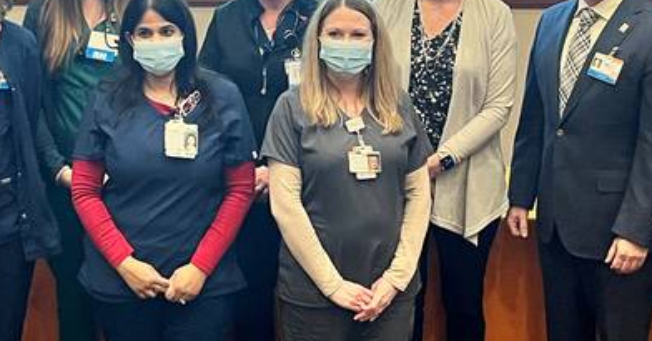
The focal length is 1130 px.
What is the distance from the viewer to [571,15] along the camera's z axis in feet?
10.9

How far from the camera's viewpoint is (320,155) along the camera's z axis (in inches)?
113

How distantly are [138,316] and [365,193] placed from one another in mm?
680

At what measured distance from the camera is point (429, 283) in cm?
366

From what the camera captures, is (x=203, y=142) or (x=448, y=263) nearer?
(x=203, y=142)

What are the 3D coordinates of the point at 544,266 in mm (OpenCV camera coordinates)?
(640, 283, 3457)

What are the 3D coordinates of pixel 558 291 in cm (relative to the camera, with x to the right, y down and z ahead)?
(67, 35, 343)

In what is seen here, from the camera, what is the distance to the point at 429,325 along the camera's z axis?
12.1 ft

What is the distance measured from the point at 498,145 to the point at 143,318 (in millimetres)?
1178

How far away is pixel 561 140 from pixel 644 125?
0.77 feet

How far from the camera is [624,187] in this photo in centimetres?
320

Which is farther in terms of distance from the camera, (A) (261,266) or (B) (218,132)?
(A) (261,266)

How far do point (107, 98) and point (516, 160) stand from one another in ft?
4.18

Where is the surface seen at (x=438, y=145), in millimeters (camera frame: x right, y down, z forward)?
(324, -73, 3365)

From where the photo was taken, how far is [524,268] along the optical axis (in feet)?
12.2

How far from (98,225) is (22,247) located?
32cm

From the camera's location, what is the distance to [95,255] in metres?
3.00

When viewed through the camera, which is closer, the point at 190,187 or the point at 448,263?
the point at 190,187

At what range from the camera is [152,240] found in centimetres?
294

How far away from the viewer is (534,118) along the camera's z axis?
343 centimetres

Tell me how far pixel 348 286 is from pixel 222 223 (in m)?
0.37
